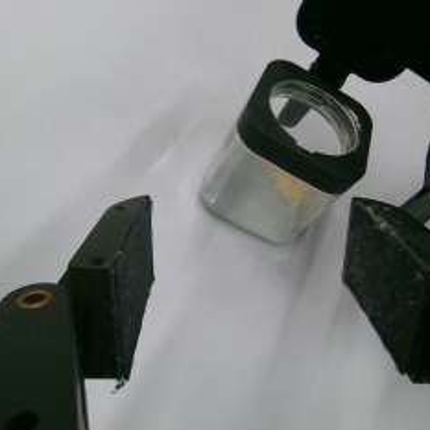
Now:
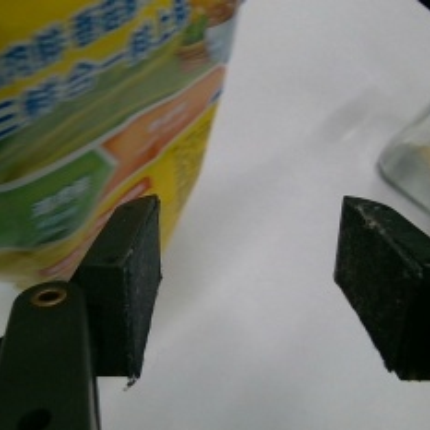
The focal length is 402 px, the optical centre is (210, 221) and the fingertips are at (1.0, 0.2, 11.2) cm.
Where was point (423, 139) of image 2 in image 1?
[243, 161]
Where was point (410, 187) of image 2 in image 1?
[244, 215]
